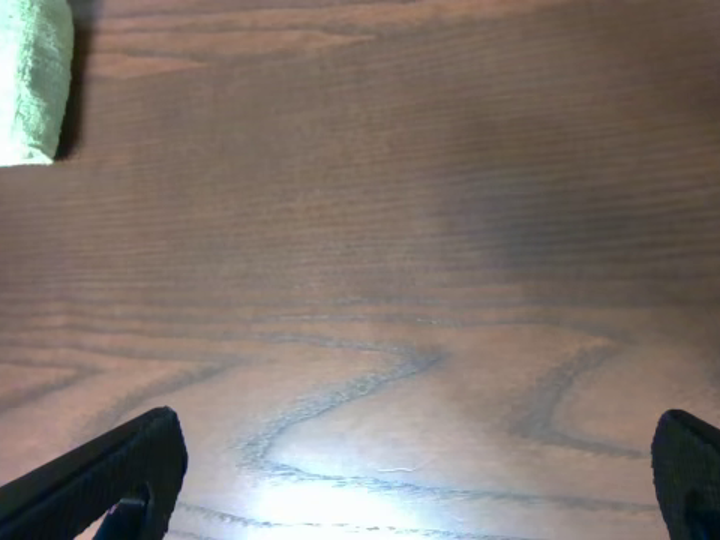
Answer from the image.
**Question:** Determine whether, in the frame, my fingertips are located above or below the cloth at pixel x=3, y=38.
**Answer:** Below.

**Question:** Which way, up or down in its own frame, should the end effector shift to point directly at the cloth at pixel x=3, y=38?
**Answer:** Up.

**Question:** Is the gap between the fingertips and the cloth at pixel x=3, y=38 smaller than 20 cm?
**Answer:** No.

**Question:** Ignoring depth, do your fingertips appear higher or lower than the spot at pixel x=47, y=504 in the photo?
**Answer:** Higher.

